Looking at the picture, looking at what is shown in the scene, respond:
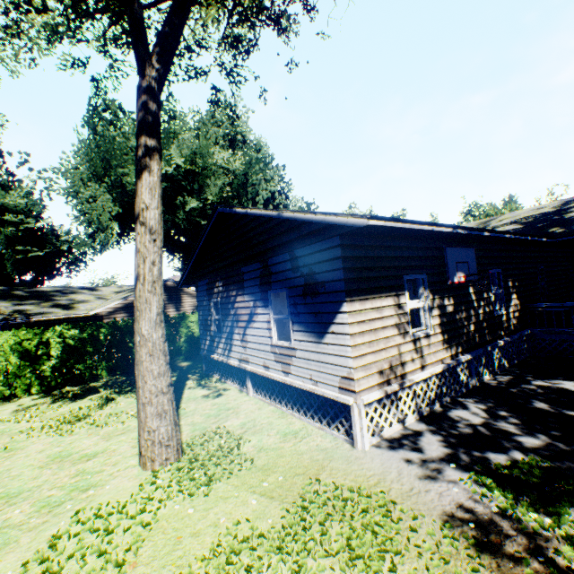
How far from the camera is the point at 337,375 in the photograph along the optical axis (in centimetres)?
633

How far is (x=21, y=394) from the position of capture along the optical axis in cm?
1262

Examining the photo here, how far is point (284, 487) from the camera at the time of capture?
5.02m

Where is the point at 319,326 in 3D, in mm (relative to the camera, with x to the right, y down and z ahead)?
(767, 935, 6727)

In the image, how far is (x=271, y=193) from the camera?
2880 centimetres

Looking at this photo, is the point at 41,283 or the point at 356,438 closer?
the point at 356,438

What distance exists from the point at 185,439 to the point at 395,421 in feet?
17.3

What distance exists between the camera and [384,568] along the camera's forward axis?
340 cm

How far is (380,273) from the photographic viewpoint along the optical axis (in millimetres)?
6695

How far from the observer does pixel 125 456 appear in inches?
262

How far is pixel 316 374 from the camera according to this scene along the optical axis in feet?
22.8

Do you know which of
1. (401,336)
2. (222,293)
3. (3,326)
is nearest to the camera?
(401,336)

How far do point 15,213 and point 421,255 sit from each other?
44380mm

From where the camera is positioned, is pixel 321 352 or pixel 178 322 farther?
pixel 178 322

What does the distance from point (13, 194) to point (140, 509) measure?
4495cm

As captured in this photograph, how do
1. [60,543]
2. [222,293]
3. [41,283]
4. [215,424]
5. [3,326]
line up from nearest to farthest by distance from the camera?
[60,543], [215,424], [222,293], [3,326], [41,283]

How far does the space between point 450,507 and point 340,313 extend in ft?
11.6

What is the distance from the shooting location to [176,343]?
722 inches

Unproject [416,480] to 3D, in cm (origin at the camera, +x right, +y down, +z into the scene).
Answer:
(220, 328, 487)

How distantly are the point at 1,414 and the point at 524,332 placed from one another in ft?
65.9

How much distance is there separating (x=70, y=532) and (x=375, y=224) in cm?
678

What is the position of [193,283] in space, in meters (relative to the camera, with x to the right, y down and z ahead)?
(-4.86, -0.16, 14.87)

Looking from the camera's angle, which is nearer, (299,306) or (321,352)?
(321,352)
